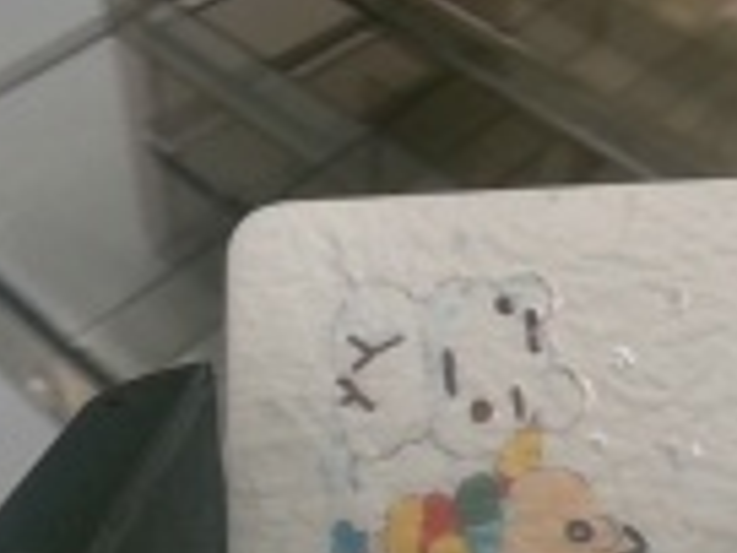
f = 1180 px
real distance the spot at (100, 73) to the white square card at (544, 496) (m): 0.182
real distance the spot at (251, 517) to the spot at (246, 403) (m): 0.009
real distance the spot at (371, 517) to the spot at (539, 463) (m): 0.013
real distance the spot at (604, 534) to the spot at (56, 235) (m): 0.241
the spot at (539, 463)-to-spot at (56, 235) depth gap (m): 0.217
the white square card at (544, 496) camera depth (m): 0.086
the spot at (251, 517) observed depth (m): 0.089
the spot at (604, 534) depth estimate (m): 0.085
